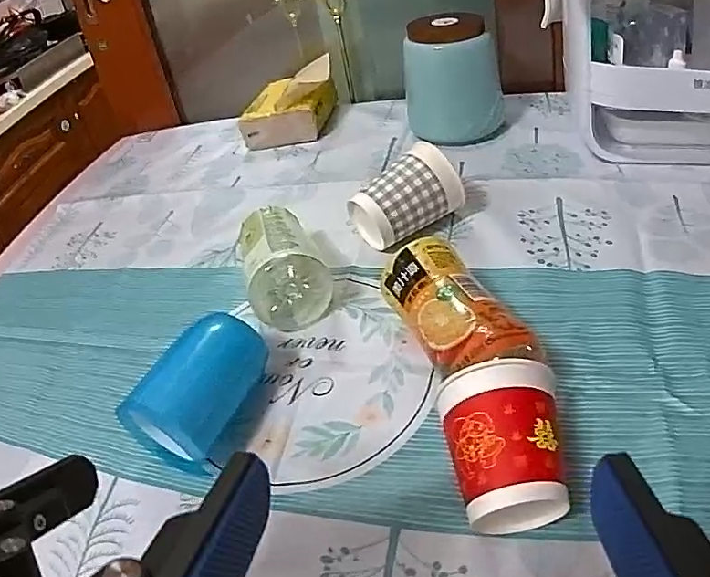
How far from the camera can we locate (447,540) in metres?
0.28

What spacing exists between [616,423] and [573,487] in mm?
54

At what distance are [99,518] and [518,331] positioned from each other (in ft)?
1.00

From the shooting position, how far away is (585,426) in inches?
12.44

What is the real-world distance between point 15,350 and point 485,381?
0.48m

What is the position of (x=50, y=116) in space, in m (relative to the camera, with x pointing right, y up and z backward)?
(-0.987, 0.549, -1.539)

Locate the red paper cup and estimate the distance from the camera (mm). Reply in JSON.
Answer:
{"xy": [506, 438], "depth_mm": 259}

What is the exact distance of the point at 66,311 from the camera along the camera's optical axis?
0.53 m

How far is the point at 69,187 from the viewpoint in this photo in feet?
2.62

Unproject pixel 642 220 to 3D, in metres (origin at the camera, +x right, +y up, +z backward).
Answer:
(0.256, 0.064, -0.451)

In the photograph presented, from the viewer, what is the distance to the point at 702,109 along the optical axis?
0.44 metres

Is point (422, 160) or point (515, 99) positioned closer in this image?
point (422, 160)

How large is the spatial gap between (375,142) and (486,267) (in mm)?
276

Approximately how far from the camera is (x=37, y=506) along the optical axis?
0.452ft

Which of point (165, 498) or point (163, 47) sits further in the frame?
point (163, 47)

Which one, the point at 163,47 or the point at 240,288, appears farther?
the point at 163,47

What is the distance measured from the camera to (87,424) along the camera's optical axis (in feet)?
1.33

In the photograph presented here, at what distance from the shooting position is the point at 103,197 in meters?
0.73
